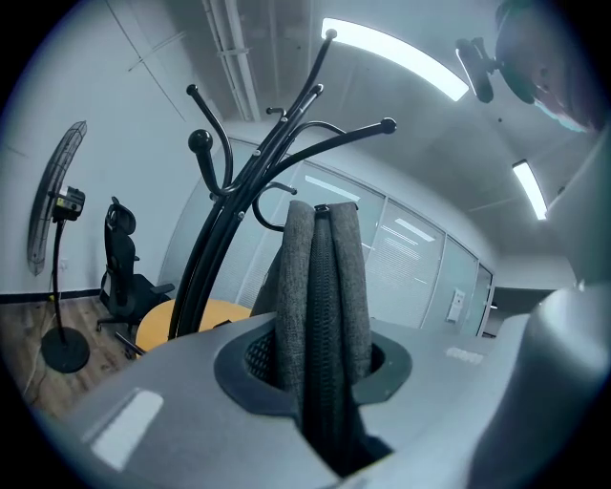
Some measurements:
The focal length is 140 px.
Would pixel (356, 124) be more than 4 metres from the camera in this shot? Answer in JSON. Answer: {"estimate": false}
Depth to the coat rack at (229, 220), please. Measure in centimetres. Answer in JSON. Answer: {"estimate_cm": 19.0}
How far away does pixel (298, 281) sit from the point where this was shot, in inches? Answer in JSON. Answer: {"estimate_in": 3.3}
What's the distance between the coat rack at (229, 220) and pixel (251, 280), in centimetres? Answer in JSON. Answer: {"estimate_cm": 125.8}
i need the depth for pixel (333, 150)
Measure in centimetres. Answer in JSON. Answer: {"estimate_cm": 152.3}
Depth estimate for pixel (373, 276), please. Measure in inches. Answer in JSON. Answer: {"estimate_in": 54.1}
